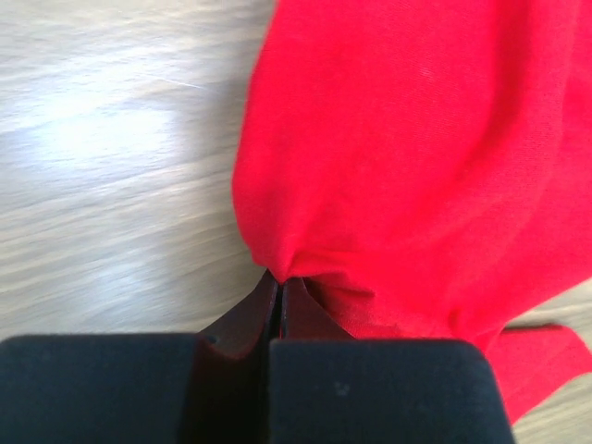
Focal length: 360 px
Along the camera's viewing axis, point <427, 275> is 17 centimeters out.
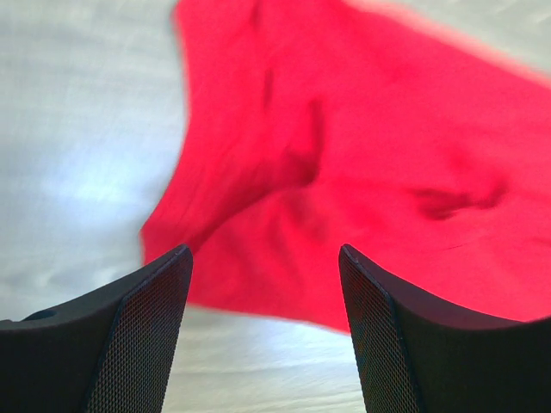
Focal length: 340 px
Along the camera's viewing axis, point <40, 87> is 20 centimeters out.
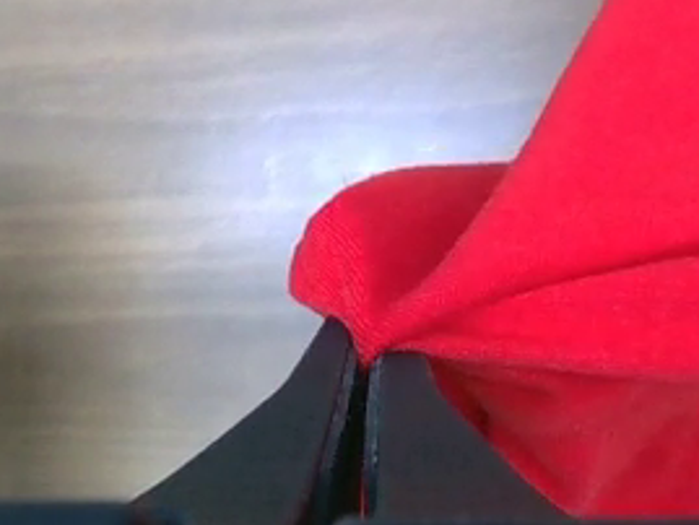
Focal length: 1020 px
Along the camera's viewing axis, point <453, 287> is 16 centimeters out.
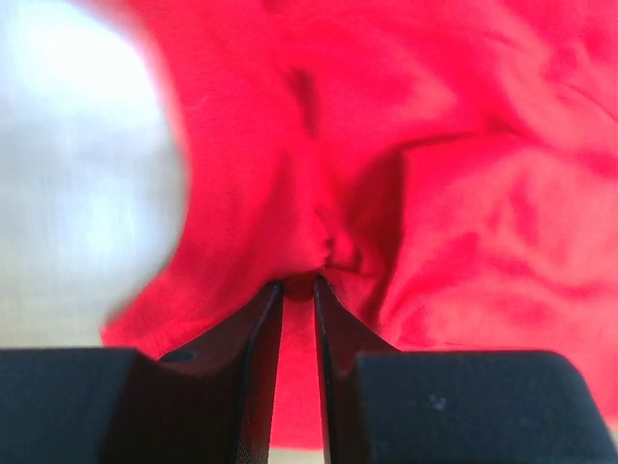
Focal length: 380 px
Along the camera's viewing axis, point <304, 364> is 16 centimeters out.
